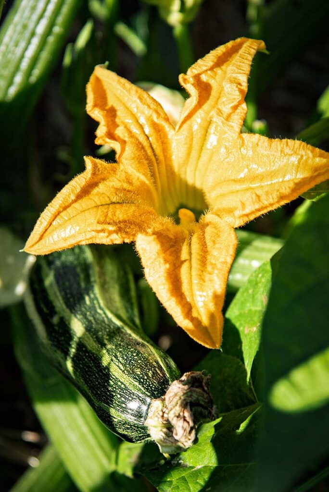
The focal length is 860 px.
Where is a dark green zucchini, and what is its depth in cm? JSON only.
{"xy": [105, 342], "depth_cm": 46.9}
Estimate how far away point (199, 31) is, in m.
0.781
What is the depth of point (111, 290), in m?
0.505
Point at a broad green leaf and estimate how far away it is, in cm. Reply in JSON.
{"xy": [247, 316], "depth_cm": 46.6}
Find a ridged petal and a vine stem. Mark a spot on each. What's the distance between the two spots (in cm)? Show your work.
Ridged petal: at (211, 111), depth ≈ 46.2 cm
Vine stem: at (183, 46), depth ≈ 57.8 cm
Difference in the image plane ≈ 6.4 cm
Depth difference = 57.8 - 46.2 = 11.6 cm
Straight-line distance = √(difference in the image plane² + depth difference²) = √(6.4² + 11.6²) = 13.2 cm
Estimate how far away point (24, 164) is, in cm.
65.2
